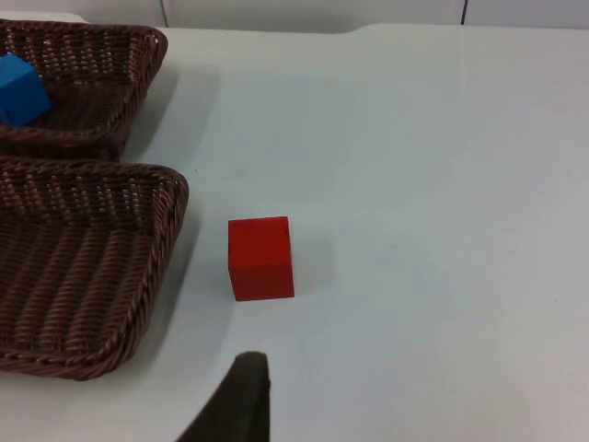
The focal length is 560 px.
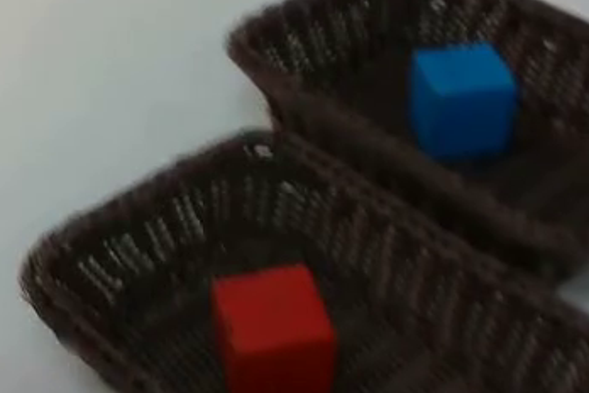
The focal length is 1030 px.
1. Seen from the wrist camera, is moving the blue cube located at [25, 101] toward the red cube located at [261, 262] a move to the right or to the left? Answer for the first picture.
Right.
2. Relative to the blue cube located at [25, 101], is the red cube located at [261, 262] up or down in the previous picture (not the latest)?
Down.
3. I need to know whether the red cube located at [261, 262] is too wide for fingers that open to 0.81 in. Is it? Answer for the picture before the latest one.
Yes.
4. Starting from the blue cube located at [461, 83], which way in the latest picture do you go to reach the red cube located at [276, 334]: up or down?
Down.
